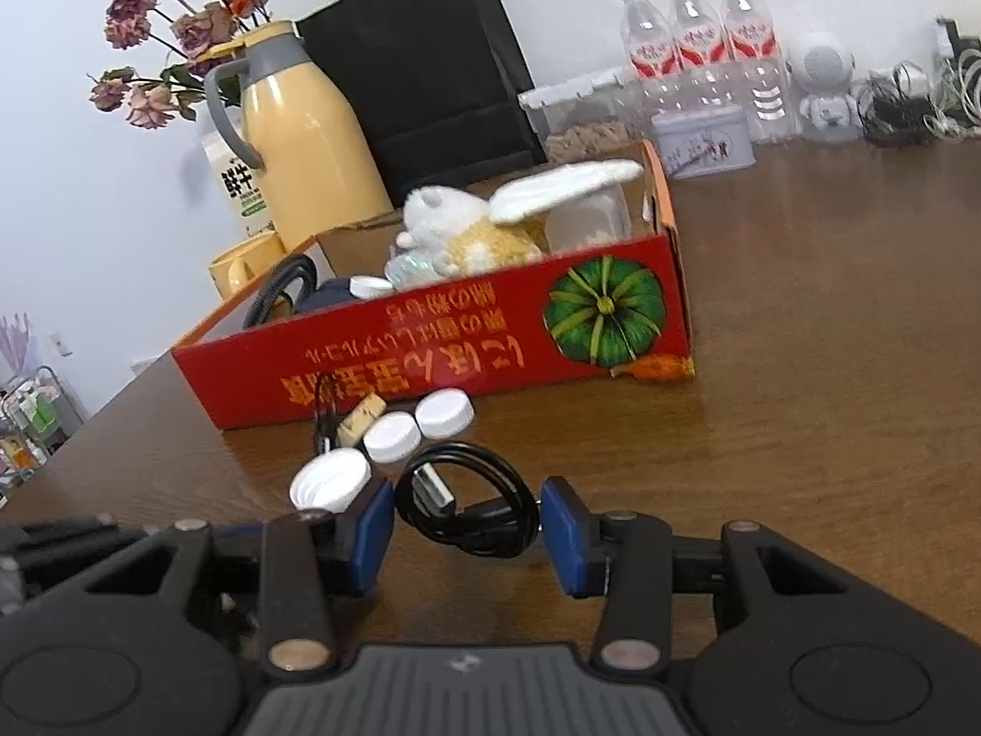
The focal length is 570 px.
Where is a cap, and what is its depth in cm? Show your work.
Pixel: (443, 412)
Opposite edges: (418, 424), (470, 402)
Apparent span = sqrt((470 - 418)^2 + (424 - 402)^2) = 56 px
Physical span: about 2.9 cm
Distance from the camera = focal length * physical span / apparent span = 570 * 2.9 / 56 = 29.5 cm
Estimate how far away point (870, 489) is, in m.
0.161
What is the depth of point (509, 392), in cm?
30.4
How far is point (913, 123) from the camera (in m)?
0.448
